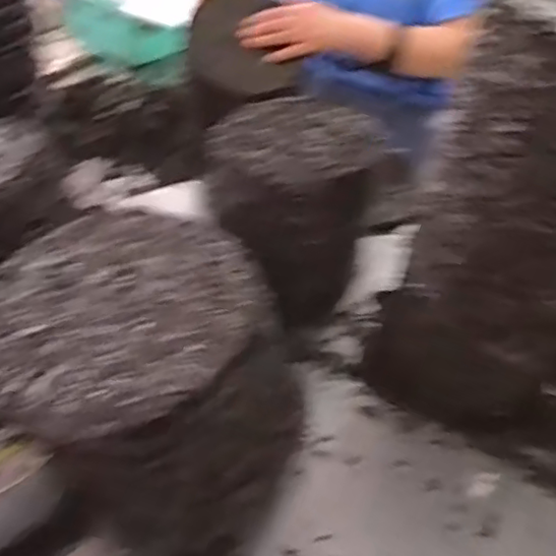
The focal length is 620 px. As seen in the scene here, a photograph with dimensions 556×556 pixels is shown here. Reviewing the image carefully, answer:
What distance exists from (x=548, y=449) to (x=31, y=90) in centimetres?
89.3

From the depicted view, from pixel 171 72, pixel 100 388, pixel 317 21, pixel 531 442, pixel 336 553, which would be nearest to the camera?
pixel 100 388

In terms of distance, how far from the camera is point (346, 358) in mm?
753

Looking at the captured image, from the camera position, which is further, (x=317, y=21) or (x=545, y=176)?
(x=317, y=21)

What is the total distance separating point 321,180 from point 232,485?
0.320m

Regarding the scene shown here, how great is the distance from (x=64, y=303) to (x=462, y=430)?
460mm

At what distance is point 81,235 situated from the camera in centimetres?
51.3

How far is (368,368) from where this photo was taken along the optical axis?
2.469 feet

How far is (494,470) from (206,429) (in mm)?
357

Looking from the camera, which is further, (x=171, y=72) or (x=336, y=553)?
(x=171, y=72)

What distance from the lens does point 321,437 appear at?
0.684 meters

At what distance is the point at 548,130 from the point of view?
444 millimetres

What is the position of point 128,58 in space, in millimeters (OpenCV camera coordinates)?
(-316, -465, 1306)

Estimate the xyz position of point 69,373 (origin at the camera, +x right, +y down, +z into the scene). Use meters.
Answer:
(-0.141, 0.064, 0.428)

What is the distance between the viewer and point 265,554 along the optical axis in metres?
0.602

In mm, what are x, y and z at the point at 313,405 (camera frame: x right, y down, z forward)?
(40, 143, 712)

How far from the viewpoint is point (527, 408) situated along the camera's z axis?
0.710 metres

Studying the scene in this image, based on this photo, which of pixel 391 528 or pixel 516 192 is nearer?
pixel 516 192

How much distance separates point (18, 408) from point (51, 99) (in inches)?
29.60

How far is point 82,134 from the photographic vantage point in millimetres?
1123

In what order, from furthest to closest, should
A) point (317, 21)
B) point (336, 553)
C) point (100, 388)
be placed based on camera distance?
1. point (317, 21)
2. point (336, 553)
3. point (100, 388)

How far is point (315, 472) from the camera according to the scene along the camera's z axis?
2.167 feet

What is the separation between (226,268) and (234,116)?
342mm
